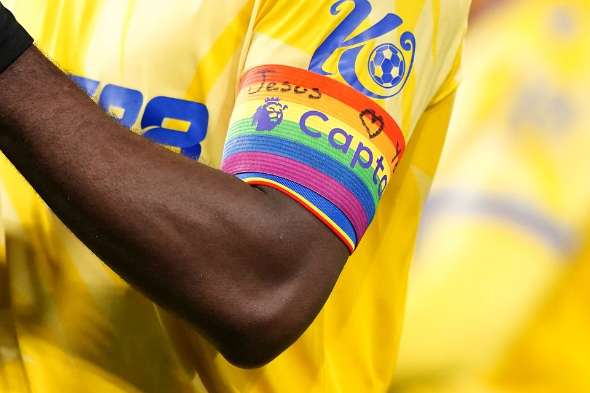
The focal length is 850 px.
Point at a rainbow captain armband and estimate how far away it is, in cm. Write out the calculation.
Position in the image: (313, 144)
Opposite edges: (239, 91), (381, 194)
Size in pixels = sqrt((381 - 239)**2 + (194 - 91)**2) = 175 px
Real size ~ 12.5 cm
Depth = focal length * real size / size in pixels = 850 * 12.5 / 175 = 60.7 cm
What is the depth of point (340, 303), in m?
0.773
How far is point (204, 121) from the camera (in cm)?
69.0
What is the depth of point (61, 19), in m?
0.726
